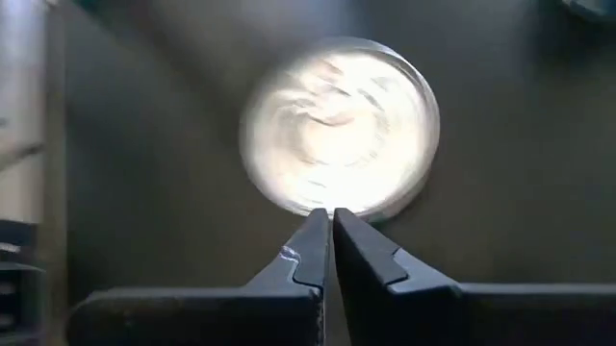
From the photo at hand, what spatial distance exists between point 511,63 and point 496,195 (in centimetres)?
6.8

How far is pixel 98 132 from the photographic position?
23.7 cm

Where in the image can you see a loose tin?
(339, 125)

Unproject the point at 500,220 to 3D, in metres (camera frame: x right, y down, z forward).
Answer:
(0.085, 0.021, 0.137)

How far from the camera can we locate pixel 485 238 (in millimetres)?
136

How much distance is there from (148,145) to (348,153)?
0.509 ft

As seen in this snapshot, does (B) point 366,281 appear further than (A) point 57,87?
No

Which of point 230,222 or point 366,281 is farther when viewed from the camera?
point 230,222

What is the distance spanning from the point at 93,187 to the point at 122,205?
34 mm

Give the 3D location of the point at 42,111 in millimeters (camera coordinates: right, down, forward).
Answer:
(-229, -54, 268)

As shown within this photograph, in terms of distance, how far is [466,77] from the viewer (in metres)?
0.159

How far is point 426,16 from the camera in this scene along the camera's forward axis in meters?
0.175

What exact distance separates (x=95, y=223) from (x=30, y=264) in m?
0.047

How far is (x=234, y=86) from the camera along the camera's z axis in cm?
20.6

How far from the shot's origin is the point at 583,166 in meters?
0.132

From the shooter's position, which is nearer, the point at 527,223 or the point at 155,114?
the point at 527,223

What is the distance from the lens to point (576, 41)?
14.7 centimetres

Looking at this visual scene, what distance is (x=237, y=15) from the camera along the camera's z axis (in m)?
0.225
